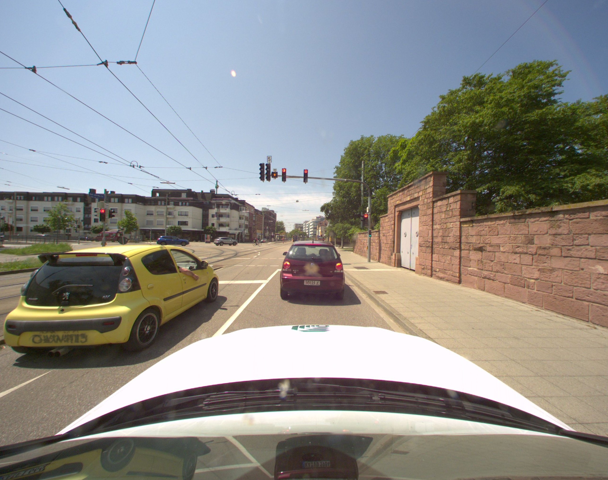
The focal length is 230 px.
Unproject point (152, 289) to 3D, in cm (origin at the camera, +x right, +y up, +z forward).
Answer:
(-223, -73, 344)

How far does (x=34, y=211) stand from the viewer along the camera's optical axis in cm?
6325

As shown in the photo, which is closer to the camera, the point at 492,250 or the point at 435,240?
the point at 492,250

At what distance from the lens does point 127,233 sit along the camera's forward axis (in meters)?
55.2

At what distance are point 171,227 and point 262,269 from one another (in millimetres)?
59250

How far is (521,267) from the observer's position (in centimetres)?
490

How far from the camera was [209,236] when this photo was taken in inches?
2440

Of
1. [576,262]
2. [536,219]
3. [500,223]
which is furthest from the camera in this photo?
[500,223]

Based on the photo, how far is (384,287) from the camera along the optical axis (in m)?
6.58

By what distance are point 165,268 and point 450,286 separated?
23.4 feet

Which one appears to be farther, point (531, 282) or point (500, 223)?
point (500, 223)

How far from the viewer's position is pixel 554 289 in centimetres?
422

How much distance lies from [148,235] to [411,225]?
2413 inches

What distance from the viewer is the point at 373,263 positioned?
555 inches

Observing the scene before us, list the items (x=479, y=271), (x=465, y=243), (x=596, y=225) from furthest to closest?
(x=465, y=243) > (x=479, y=271) > (x=596, y=225)

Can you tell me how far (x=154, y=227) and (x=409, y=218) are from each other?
238 feet

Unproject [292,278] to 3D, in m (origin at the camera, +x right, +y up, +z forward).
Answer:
(-0.26, -0.89, 5.42)

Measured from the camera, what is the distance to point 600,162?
1184 centimetres

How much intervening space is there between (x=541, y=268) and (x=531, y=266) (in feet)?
0.65

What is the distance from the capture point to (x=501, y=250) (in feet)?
17.7

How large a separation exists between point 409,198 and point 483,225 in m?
4.52

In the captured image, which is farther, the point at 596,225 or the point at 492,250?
the point at 492,250

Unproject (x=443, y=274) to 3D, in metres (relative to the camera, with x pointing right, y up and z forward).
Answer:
(4.70, -1.14, 7.68)
